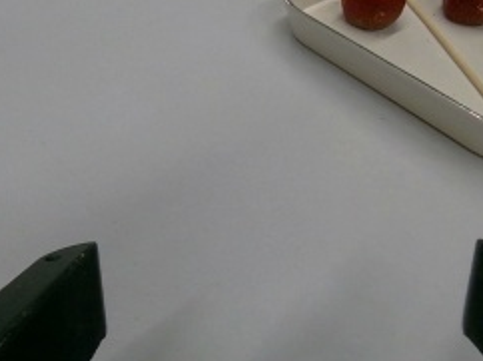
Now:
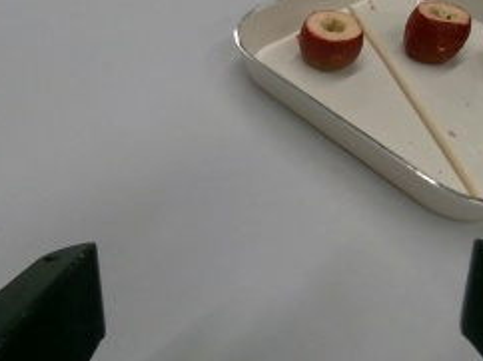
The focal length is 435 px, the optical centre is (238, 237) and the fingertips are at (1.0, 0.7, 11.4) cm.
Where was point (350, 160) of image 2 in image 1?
[397, 109]
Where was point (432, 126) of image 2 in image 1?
[475, 80]
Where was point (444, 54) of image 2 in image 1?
out of view
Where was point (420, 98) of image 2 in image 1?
[461, 55]
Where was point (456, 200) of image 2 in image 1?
out of view
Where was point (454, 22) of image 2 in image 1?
out of view
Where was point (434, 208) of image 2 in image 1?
out of view
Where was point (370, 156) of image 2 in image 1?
[419, 103]
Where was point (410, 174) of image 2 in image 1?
[462, 115]
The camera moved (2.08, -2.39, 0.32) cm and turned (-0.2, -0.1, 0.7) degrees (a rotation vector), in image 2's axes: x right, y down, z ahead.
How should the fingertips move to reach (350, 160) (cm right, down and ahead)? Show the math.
Same point in image 1: (397, 109)
Lens distortion: small
Without the rotation = (397, 109) rotated by (0.2, 0.1, -0.7) degrees = (396, 105)
Shift in y = 105 − 160 = -55 px
Pixels from centre = 105 − 237 = -132 px
Depth = (focal length × move down − pixels from centre × move ahead) / shift = (435 × (-2.39) − (-132) × 0.32) / (-55) = (-1039.65 − (-42.24)) / (-55) = -997.41 / (-55) = 18.1 cm
Right of the camera = (x − centre x) × depth / focal length = (350 − 238) × 18.1 / 435 = 4.7 cm
Down from the camera = (y − centre y) × depth / focal length = (160 − 237) × 18.1 / 435 = -3.2 cm
From the fingertips = (right, down, depth) − fingertips = (4.7, -3.2, 18.1) − (1.0, 0.7, 11.4) = (3.7, -3.9, 6.7) cm
If I closed now, would that point be between the fingertips? no
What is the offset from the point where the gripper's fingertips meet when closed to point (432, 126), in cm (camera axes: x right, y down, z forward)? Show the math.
Same point in image 1: (475, 80)
Lens distortion: small
Without the rotation = (475, 80) rotated by (0.2, 0.1, -0.7) degrees = (474, 75)
Shift in y = 75 − 126 = -51 px
Pixels from centre = 75 − 237 = -162 px
Depth = (focal length × move down − pixels from centre × move ahead) / shift = (435 × (-2.39) − (-162) × 0.32) / (-51) = (-1039.65 − (-51.84)) / (-51) = -987.81 / (-51) = 19.4 cm
Right of the camera = (x − centre x) × depth / focal length = (432 − 238) × 19.4 / 435 = 8.7 cm
Down from the camera = (y − centre y) × depth / focal length = (126 − 237) × 19.4 / 435 = -5.0 cm
From the fingertips = (right, down, depth) − fingertips = (8.7, -5.0, 19.4) − (1.0, 0.7, 11.4) = (7.7, -5.7, 8.0) cm
If I closed now, would that point be between the fingertips? no
